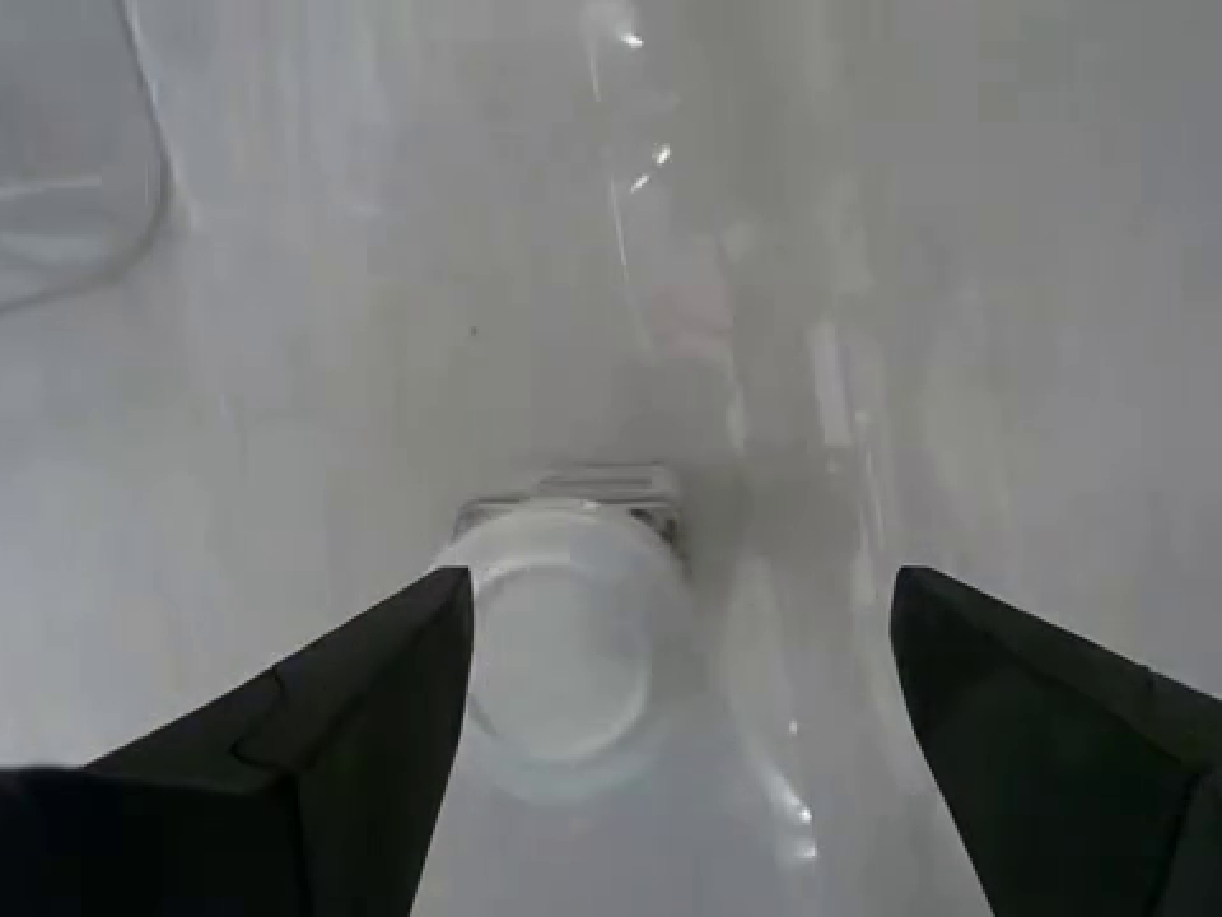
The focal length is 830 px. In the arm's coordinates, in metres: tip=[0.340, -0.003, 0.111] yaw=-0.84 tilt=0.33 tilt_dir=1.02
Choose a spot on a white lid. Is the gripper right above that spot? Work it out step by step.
White lid: at (563, 640)
Going straight down, the gripper lands at: (696, 521)
Error right in the image ≈ -0.021 m
Error up in the image ≈ -0.010 m
Image right, in the arm's axes = (cos(yaw), sin(yaw)) = (cos(-0.84), sin(-0.84)) = (0.667, -0.745)
Image up, in the arm's axes = (-sin(yaw), cos(yaw)) = (0.745, 0.667)
Move = error right · image right + error up · image up = -0.021 · (0.667, -0.745) + (-0.010) · (0.745, 0.667) = (-0.021, 0.009) m
Target = tip + move = (0.340, -0.003) + (-0.021, 0.009) = (0.319, 0.006) m
Distance to move = √((-0.021)² + 0.009²) = 0.023 m
Lined up (within 0.02 m)? 0.023 ≥ 0.02, so no
